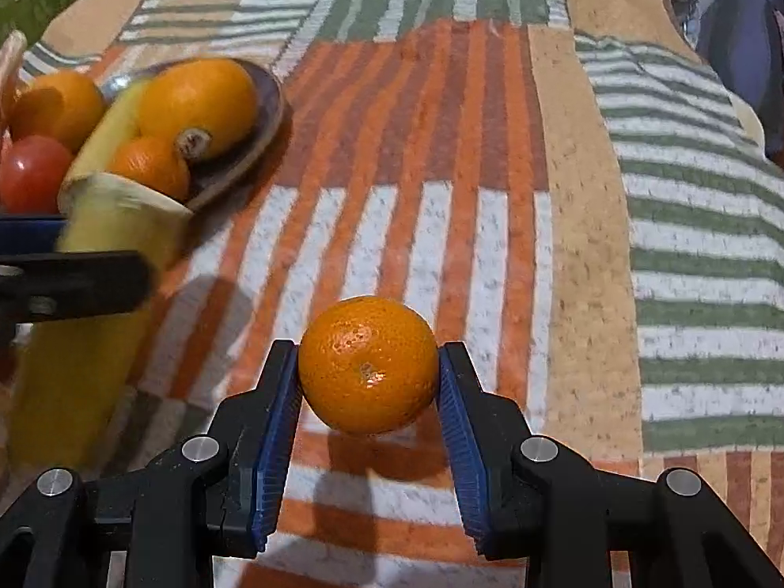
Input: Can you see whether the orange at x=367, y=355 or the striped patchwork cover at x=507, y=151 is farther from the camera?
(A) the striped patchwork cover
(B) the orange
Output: (A) the striped patchwork cover
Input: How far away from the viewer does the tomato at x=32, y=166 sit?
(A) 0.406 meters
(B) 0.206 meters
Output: (B) 0.206 meters
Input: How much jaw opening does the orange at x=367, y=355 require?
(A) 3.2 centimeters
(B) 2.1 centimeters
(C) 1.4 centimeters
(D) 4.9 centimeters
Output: (A) 3.2 centimeters
